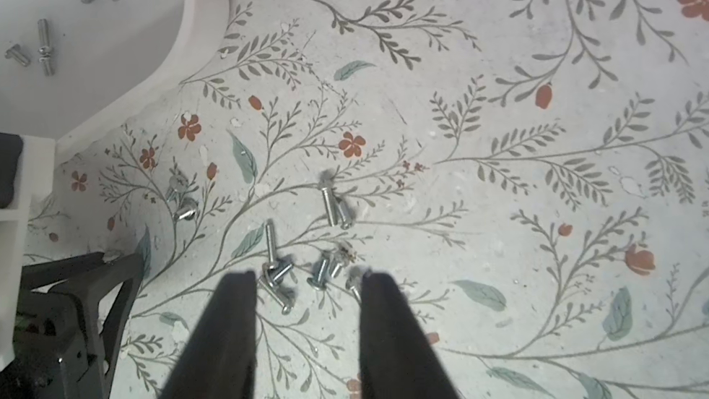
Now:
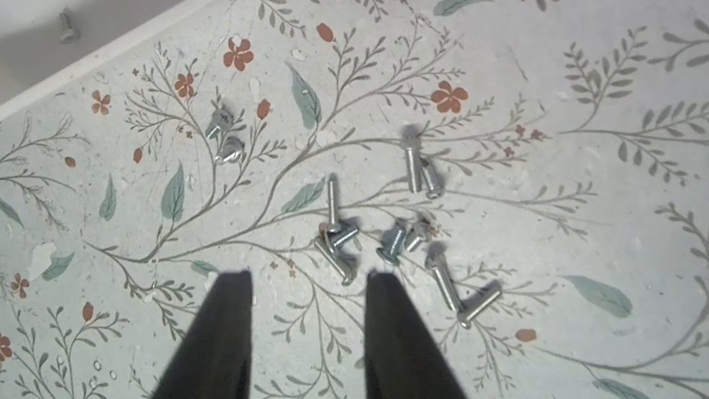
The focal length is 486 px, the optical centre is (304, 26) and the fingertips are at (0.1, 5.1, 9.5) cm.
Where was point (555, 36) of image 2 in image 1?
[422, 88]
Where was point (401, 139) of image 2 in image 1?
[319, 183]
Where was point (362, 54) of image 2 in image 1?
[284, 117]
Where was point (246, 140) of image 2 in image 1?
[199, 199]
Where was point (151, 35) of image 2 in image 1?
[116, 116]
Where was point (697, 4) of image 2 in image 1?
[514, 55]
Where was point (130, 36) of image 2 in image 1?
[95, 118]
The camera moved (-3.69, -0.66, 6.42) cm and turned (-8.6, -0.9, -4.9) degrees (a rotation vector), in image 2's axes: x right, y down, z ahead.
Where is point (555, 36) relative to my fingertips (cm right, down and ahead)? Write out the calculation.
Match in image 1: (422, 88)
Lens distortion: small
Corrected for the turn = (422, 88) rotated by (8.6, 0.9, 4.9) degrees = (426, 25)
Parallax in x = 426 - 555 = -129 px
Pixels from centre = 426 - 304 = 122 px
Depth = (focal length · move right - pixels from centre · move ahead) / parallax = (486 · (-3.69) - 122 · 6.42) / (-129) = (-1793.34 - 783.24) / (-129) = -2576.58 / (-129) = 20.0 cm
Right of the camera = (x - centre x) · depth / focal length = (555 - 304) · 20.0 / 486 = 10.3 cm
Down from the camera = (y - centre y) · depth / focal length = (36 - 26) · 20.0 / 486 = 0.4 cm
From the fingertips = (right, down, depth) - fingertips = (10.3, 0.4, 20.0) - (0.1, 5.1, 9.5) = (10.2, -4.7, 10.5) cm
Between the fingers? no
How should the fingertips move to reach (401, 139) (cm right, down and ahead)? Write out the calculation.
Match in image 1: (319, 183)
Lens distortion: small
Corrected for the turn = (319, 183) rotated by (8.6, 0.9, 4.9) degrees = (316, 107)
Parallax in x = 316 - 401 = -85 px
Pixels from centre = 316 - 304 = 12 px
Depth = (focal length · move right - pixels from centre · move ahead) / parallax = (486 · (-3.69) - 12 · 6.42) / (-85) = (-1793.34 - 77.04) / (-85) = -1870.38 / (-85) = 22.0 cm
Right of the camera ≈ 4.4 cm
Down from the camera ≈ 4.8 cm
From the fingertips = (right, down, depth) - fingertips = (4.4, 4.8, 22.0) - (0.1, 5.1, 9.5) = (4.3, -0.3, 12.5) cm
Between the fingers? no
